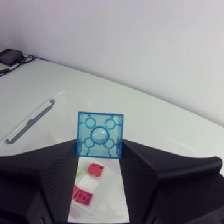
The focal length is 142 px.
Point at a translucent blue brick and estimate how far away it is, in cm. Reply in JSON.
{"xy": [101, 136], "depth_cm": 9.5}
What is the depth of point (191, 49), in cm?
33.8
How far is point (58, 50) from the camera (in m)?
0.645
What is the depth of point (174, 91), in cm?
46.5
